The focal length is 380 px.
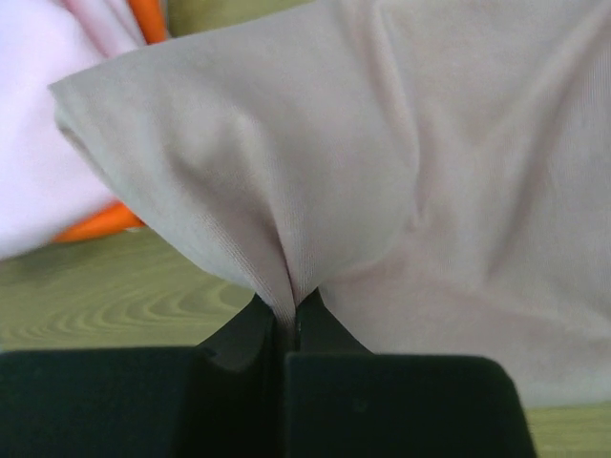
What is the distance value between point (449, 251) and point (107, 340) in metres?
0.270

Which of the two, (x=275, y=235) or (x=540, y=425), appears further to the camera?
(x=540, y=425)

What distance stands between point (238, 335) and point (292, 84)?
12.2 cm

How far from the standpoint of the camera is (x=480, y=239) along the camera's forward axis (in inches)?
7.11

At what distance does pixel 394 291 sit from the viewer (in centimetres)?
18.7

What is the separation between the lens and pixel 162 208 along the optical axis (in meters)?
0.105

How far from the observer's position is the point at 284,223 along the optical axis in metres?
0.113

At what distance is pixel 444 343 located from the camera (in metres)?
0.193

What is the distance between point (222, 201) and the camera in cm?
10.8

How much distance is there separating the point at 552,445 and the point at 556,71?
192 mm

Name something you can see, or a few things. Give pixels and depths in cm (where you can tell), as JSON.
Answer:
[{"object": "orange-red tee", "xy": [105, 224], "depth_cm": 20.2}, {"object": "mauve tee", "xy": [382, 172]}]

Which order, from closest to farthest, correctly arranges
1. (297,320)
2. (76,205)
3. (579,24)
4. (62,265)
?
(297,320)
(579,24)
(76,205)
(62,265)

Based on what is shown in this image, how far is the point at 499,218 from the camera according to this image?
0.178 m

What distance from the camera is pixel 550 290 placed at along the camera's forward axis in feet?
0.587

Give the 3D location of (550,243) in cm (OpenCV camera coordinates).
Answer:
(11.5, 0.5, 17.5)

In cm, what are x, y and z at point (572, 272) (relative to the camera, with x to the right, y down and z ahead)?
(12.4, 1.8, 17.4)

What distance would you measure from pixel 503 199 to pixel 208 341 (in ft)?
0.503

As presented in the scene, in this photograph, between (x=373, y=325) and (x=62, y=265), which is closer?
(x=373, y=325)
